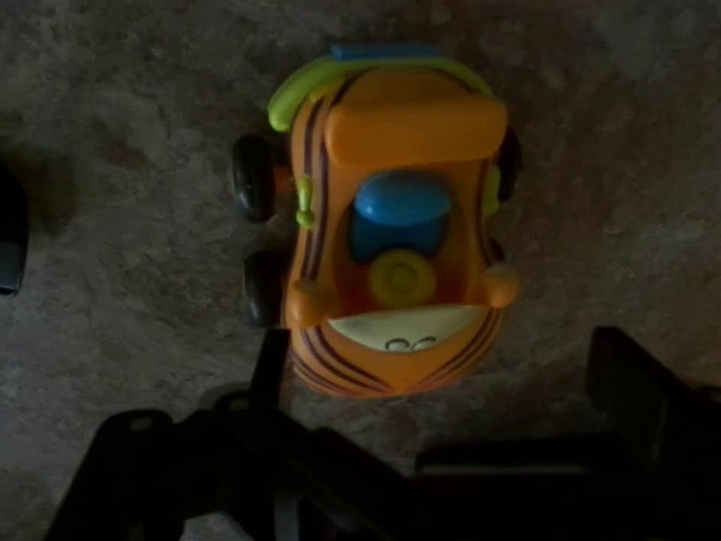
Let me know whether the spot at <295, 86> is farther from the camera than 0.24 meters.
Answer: no
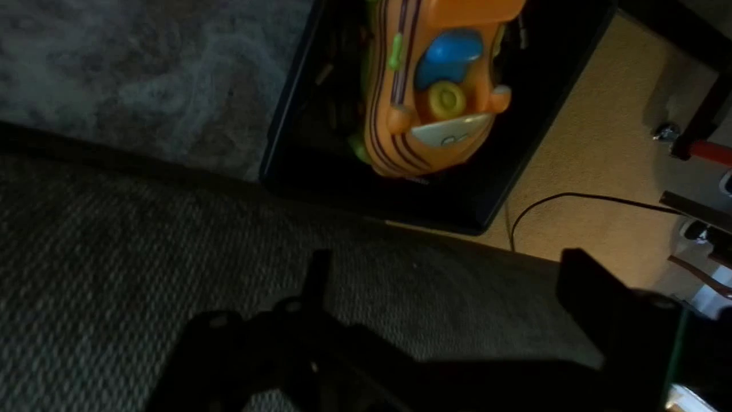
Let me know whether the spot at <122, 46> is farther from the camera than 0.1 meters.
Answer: yes
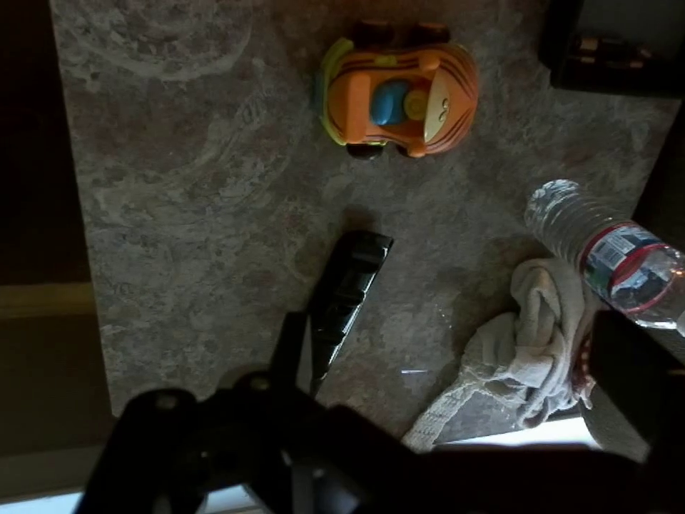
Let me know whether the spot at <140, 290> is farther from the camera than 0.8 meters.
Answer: no
